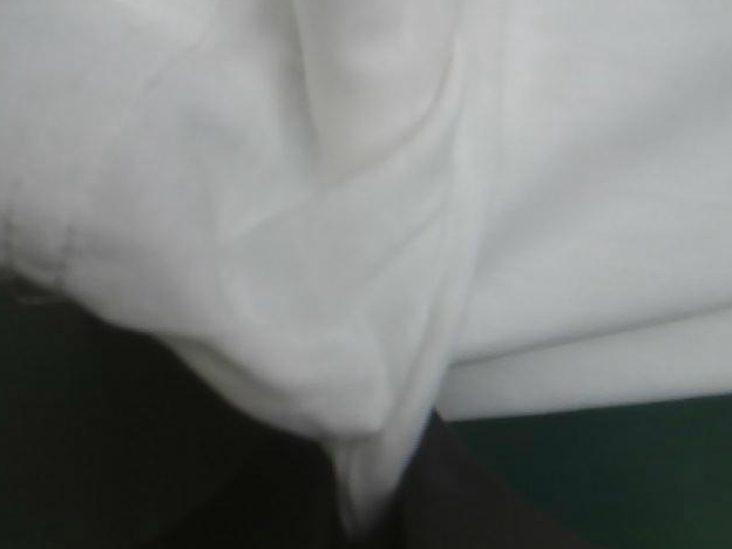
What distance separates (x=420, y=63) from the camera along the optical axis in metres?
0.098

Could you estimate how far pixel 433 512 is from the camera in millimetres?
69

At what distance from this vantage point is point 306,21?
3.64 inches

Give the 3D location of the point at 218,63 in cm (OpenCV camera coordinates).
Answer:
(-2.4, -3.5, 9.5)

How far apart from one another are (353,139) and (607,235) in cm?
5.4

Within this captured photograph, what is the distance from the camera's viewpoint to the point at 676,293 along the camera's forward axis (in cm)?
11.8

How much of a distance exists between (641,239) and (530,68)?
0.040 meters

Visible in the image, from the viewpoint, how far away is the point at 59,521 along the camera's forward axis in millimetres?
131

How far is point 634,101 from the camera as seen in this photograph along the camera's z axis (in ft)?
0.350

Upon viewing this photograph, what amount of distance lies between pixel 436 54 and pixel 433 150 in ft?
0.054

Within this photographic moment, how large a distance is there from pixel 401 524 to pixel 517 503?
0.014m

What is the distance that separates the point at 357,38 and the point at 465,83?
0.021 metres

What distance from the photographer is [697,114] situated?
4.27 inches

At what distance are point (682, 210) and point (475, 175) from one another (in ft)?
0.138

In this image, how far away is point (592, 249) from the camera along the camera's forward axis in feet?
0.375

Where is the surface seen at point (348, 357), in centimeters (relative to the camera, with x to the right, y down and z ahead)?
(-0.3, 1.4, 10.1)

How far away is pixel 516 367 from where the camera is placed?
0.418 feet

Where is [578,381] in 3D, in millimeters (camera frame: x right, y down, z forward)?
(47, 24, 131)
